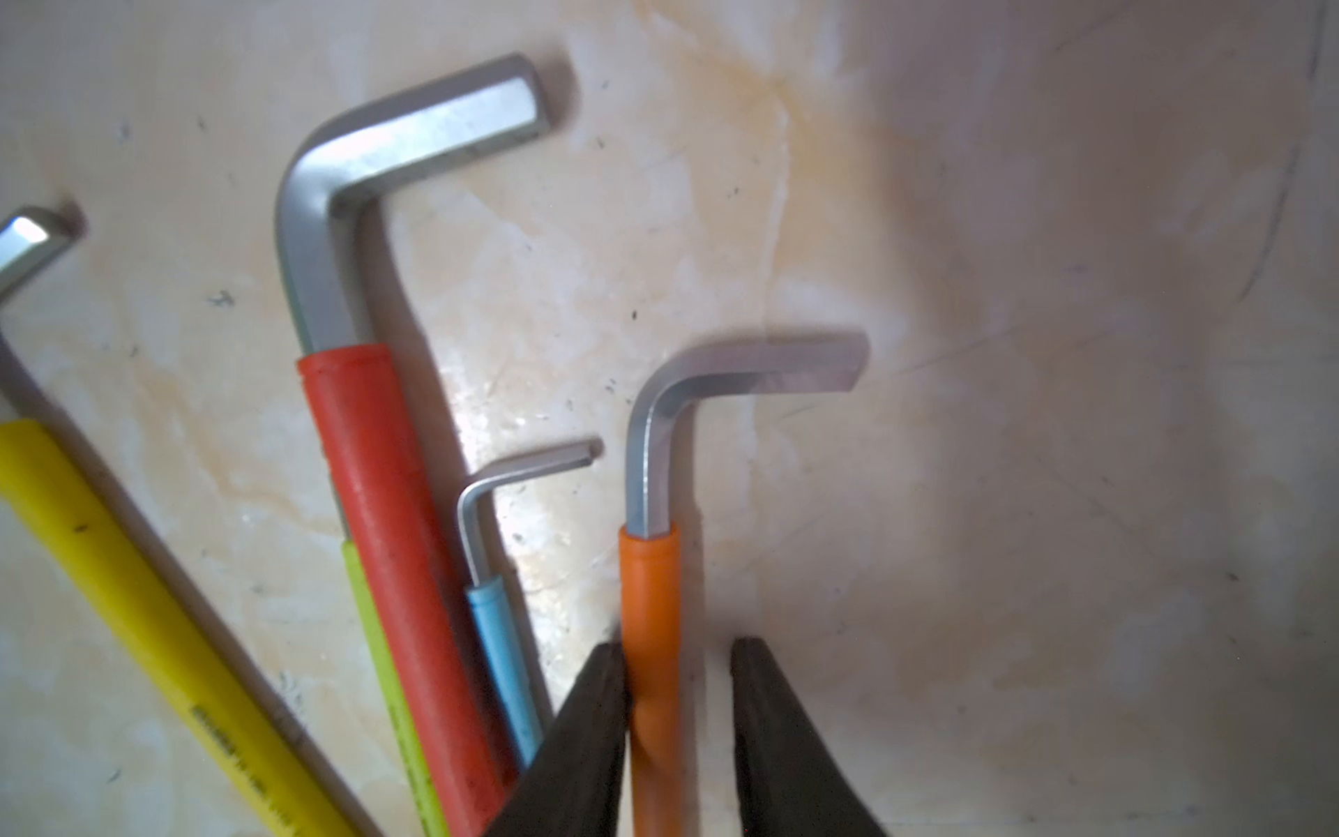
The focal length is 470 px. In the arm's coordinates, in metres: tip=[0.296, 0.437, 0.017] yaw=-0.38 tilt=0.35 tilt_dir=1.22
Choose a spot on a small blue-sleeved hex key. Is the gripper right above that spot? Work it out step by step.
Small blue-sleeved hex key: pixel (499, 645)
Where the gripper would land: (675, 680)
Offset right in the image ~ -0.034 m
Offset up in the image ~ 0.008 m
Image right, in the arm's axes = (cos(yaw), sin(yaw)) = (cos(-0.38), sin(-0.38)) = (0.929, -0.371)
Image up, in the arm's axes = (-sin(yaw), cos(yaw)) = (0.371, 0.929)
Move = offset right * image right + offset up * image up = -0.034 * (0.929, -0.371) + 0.008 * (0.371, 0.929) = (-0.029, 0.020) m
Target = tip + move = (0.296, 0.437) + (-0.029, 0.020) = (0.267, 0.457) m
Length of the move = sqrt((-0.029)**2 + 0.020**2) = 0.035 m
Lined up (within 0.02 m)? 0.035 >= 0.02, so no
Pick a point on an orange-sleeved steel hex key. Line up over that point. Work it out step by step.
Orange-sleeved steel hex key: pixel (651, 579)
Where the gripper would land: (675, 680)
Offset right in the image ~ -0.004 m
Offset up in the image ~ 0.025 m
Image right, in the arm's axes = (cos(yaw), sin(yaw)) = (cos(-0.38), sin(-0.38)) = (0.929, -0.371)
Image up, in the arm's axes = (-sin(yaw), cos(yaw)) = (0.371, 0.929)
Move = offset right * image right + offset up * image up = -0.004 * (0.929, -0.371) + 0.025 * (0.371, 0.929) = (0.006, 0.025) m
Target = tip + move = (0.296, 0.437) + (0.006, 0.025) = (0.302, 0.462) m
Length of the move = sqrt(0.006**2 + 0.025**2) = 0.026 m
Lined up to begin with (within 0.02 m)? 0.026 >= 0.02, so no
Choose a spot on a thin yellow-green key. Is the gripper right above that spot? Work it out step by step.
Thin yellow-green key: pixel (388, 697)
Where the gripper would land: (675, 680)
Offset right in the image ~ -0.057 m
Offset up in the image ~ -0.001 m
Image right, in the arm's axes = (cos(yaw), sin(yaw)) = (cos(-0.38), sin(-0.38)) = (0.929, -0.371)
Image up, in the arm's axes = (-sin(yaw), cos(yaw)) = (0.371, 0.929)
Move = offset right * image right + offset up * image up = -0.057 * (0.929, -0.371) + (-0.001) * (0.371, 0.929) = (-0.053, 0.020) m
Target = tip + move = (0.296, 0.437) + (-0.053, 0.020) = (0.243, 0.457) m
Length of the move = sqrt((-0.053)**2 + 0.020**2) = 0.057 m
Lined up (within 0.02 m)? 0.057 >= 0.02, so no
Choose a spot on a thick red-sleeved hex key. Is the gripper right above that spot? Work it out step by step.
Thick red-sleeved hex key: pixel (383, 508)
Where the gripper would land: (675, 680)
Offset right in the image ~ -0.051 m
Offset up in the image ~ 0.037 m
Image right, in the arm's axes = (cos(yaw), sin(yaw)) = (cos(-0.38), sin(-0.38)) = (0.929, -0.371)
Image up, in the arm's axes = (-sin(yaw), cos(yaw)) = (0.371, 0.929)
Move = offset right * image right + offset up * image up = -0.051 * (0.929, -0.371) + 0.037 * (0.371, 0.929) = (-0.034, 0.053) m
Target = tip + move = (0.296, 0.437) + (-0.034, 0.053) = (0.262, 0.490) m
Length of the move = sqrt((-0.034)**2 + 0.053**2) = 0.063 m
Lined up (within 0.02 m)? 0.063 >= 0.02, so no
